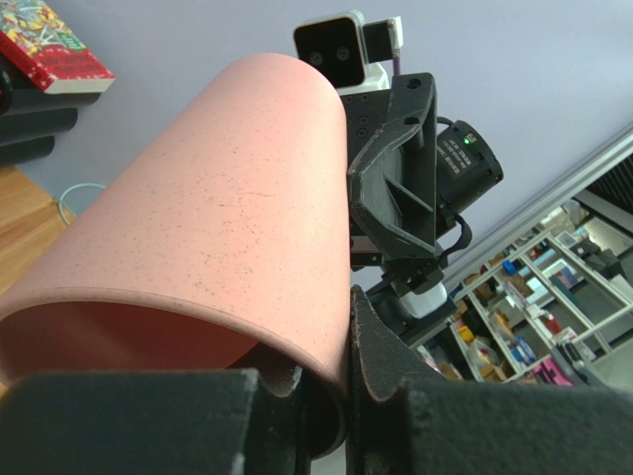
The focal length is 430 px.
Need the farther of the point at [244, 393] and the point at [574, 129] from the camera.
the point at [574, 129]
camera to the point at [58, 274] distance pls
0.085 m
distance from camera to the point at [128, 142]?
0.677 m
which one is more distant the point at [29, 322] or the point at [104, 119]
the point at [104, 119]
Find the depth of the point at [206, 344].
0.146 m
